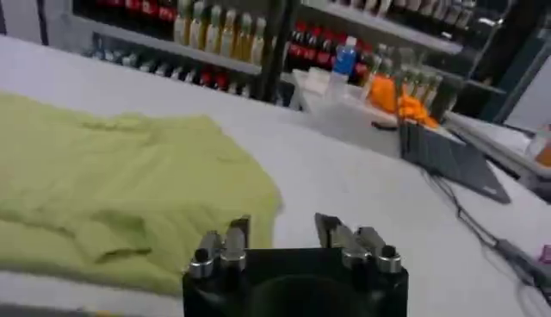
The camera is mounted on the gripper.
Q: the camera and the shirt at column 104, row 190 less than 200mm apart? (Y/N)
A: N
